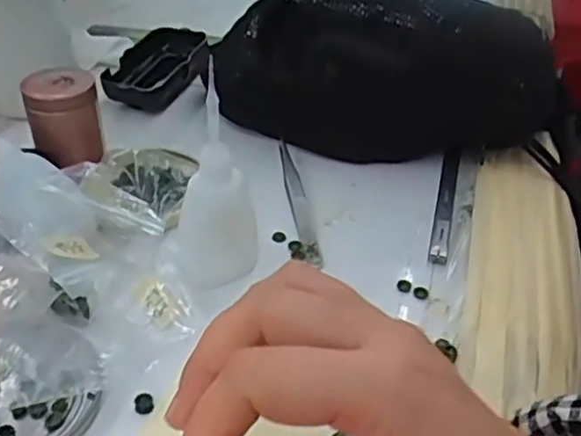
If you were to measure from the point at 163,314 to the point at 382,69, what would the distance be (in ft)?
0.739

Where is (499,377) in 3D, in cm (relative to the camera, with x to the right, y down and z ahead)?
(10.2, 7.7, 32.0)

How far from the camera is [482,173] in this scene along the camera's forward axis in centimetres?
45.3

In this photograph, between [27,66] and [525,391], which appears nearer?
[525,391]

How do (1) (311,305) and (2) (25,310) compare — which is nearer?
(1) (311,305)

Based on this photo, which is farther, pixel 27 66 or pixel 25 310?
pixel 27 66

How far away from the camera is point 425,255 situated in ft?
1.288

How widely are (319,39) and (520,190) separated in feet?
0.555

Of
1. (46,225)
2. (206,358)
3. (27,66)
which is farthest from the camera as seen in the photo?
(27,66)

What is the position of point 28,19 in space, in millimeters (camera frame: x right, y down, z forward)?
(-186, -141, 478)

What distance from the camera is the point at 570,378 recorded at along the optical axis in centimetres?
33.7

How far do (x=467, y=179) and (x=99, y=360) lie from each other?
269mm

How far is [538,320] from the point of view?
352 millimetres

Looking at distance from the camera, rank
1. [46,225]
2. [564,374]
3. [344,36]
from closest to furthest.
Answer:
1. [564,374]
2. [46,225]
3. [344,36]

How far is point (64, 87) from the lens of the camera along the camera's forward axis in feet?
1.369

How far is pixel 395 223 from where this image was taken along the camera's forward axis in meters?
0.417

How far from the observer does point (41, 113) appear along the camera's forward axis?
41.8 cm

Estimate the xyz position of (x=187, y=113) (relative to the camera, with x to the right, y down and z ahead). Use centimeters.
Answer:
(-7.9, -8.1, 51.7)

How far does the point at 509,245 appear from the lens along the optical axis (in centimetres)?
40.0

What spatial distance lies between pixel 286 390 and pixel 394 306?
0.653ft

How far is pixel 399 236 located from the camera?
0.408m

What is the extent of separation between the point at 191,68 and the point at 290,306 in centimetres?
36.1
